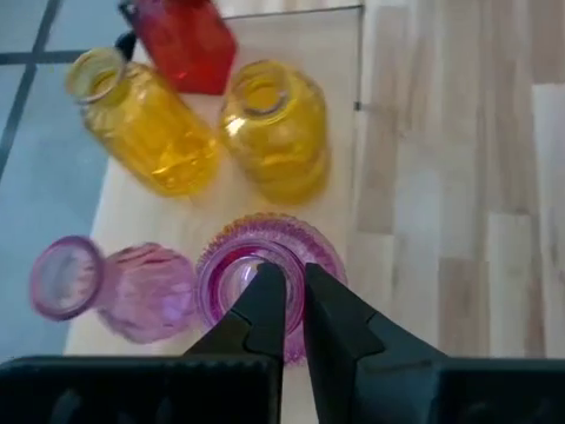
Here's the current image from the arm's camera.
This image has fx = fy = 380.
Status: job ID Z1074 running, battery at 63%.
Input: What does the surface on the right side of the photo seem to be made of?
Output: It seems to be made of wood.
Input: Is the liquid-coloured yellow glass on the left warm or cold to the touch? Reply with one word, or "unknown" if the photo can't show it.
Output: Unknown
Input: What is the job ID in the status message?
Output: The job ID is Z1074.
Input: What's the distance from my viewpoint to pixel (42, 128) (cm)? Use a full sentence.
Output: Pixel (42, 128) is at a depth of 160.7 cm.
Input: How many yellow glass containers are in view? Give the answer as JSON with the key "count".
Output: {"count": 2}
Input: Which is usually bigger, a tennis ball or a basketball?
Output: A basketball is usually bigger than a tennis ball.
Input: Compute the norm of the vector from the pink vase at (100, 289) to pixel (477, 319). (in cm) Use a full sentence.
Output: The estimated distance from pixel (477, 319) to the pink vase at (100, 289) is 32.6 cm.
